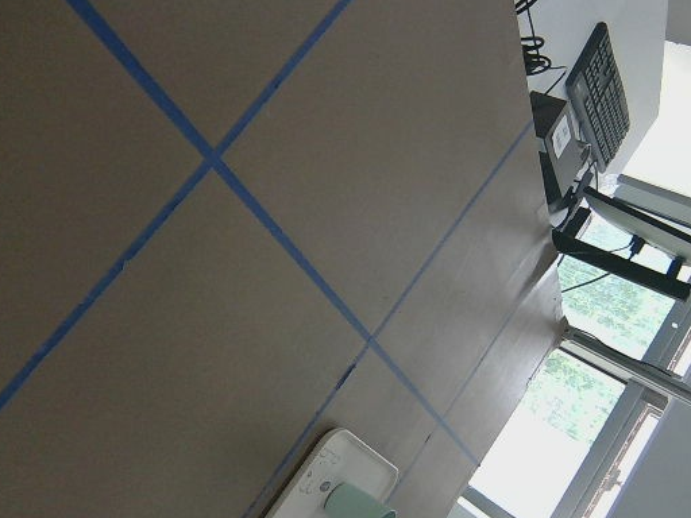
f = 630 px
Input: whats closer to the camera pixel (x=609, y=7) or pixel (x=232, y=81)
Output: pixel (x=232, y=81)
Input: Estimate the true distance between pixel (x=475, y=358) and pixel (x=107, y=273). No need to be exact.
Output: around 0.79 m
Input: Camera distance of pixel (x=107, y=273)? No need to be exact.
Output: around 0.47 m
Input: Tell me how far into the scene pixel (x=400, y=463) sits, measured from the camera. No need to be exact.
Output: around 1.06 m
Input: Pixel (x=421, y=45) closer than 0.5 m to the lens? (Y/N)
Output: N
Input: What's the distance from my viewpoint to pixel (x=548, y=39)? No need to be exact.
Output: around 1.02 m
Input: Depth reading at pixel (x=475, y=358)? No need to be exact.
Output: around 1.12 m
